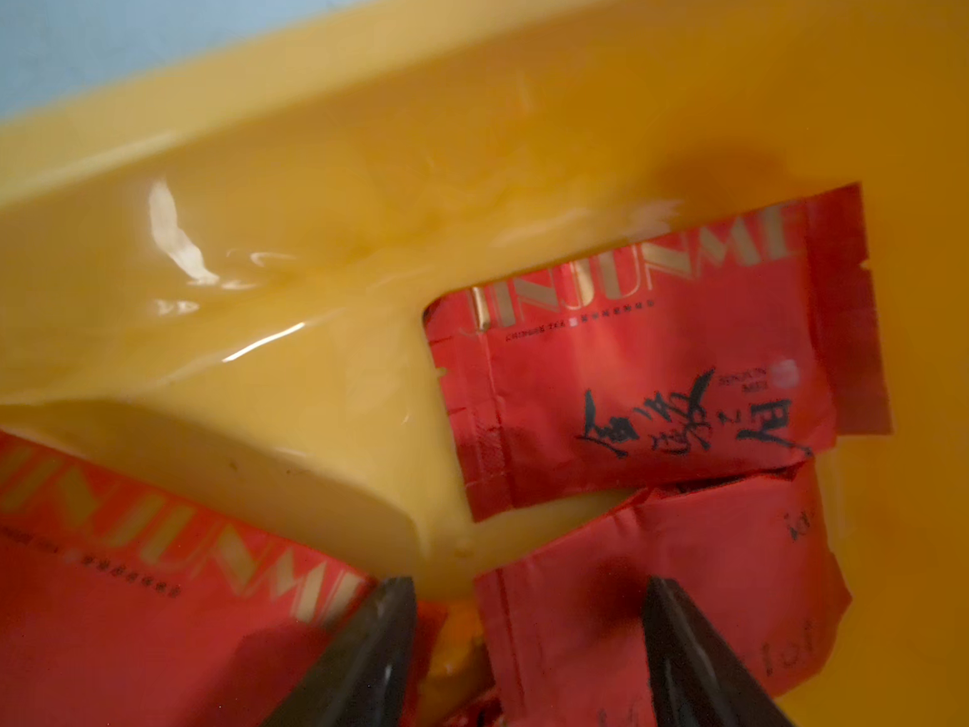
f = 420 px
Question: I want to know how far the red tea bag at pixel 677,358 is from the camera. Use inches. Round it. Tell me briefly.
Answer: The camera is separated from the red tea bag at pixel 677,358 by 4 inches.

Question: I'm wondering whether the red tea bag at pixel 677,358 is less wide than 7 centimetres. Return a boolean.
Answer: true

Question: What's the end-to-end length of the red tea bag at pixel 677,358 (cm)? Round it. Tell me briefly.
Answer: The actual length of the red tea bag at pixel 677,358 is close to 10 centimetres.

